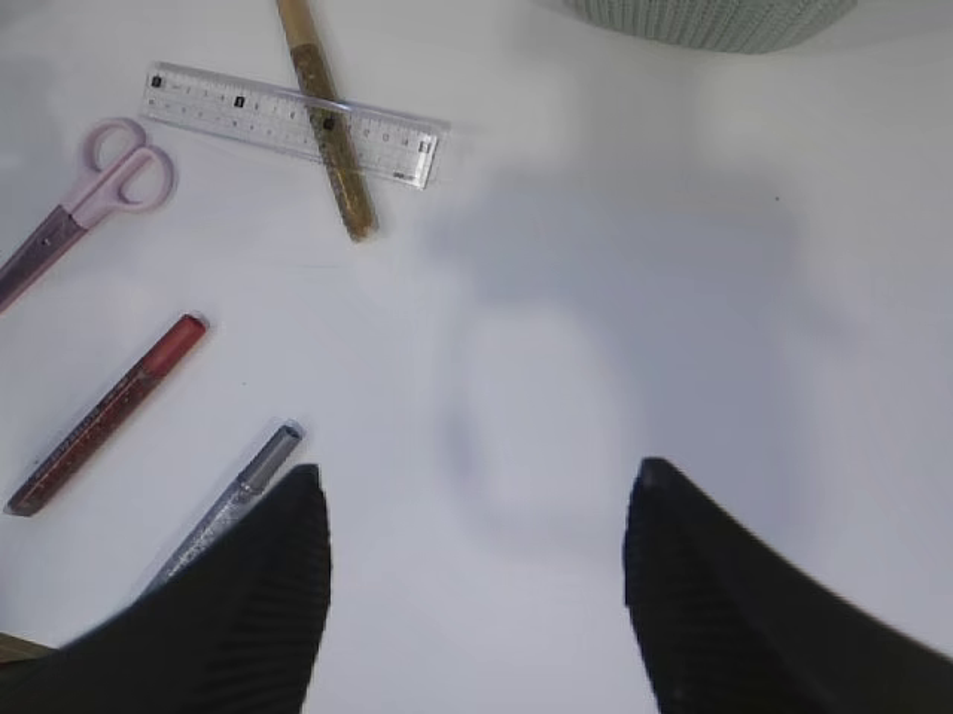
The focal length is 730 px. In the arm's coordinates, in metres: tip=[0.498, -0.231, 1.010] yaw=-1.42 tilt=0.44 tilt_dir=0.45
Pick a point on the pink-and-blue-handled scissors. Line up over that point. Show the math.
Pink-and-blue-handled scissors: pixel (100, 192)
Going straight down, the gripper lands at: (530, 379)
Error right in the image ≈ -0.214 m
Error up in the image ≈ 0.093 m
Image right, in the arm's axes = (cos(yaw), sin(yaw)) = (cos(-1.42), sin(-1.42)) = (0.150, -0.989)
Image up, in the arm's axes = (-sin(yaw), cos(yaw)) = (0.989, 0.150)
Move = error right * image right + error up * image up = -0.214 * (0.150, -0.989) + 0.093 * (0.989, 0.150) = (0.060, 0.226) m
Target = tip + move = (0.498, -0.231) + (0.060, 0.226) = (0.558, -0.005) m
Distance to move = sqrt(0.060^2 + 0.226^2) = 0.234 m
Lined up already (within 0.02 m)? 0.234 >= 0.02, so no
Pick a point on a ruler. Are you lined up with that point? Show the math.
Ruler: pixel (262, 115)
Going straight down, the gripper lands at: (530, 379)
Error right in the image ≈ -0.131 m
Error up in the image ≈ 0.130 m
Image right, in the arm's axes = (cos(yaw), sin(yaw)) = (cos(-1.42), sin(-1.42)) = (0.150, -0.989)
Image up, in the arm's axes = (-sin(yaw), cos(yaw)) = (0.989, 0.150)
Move = error right * image right + error up * image up = -0.131 * (0.150, -0.989) + 0.130 * (0.989, 0.150) = (0.109, 0.149) m
Target = tip + move = (0.498, -0.231) + (0.109, 0.149) = (0.607, -0.082) m
Distance to move = sqrt(0.109^2 + 0.149^2) = 0.185 m
Lined up (within 0.02 m)? 0.185 >= 0.02, so no
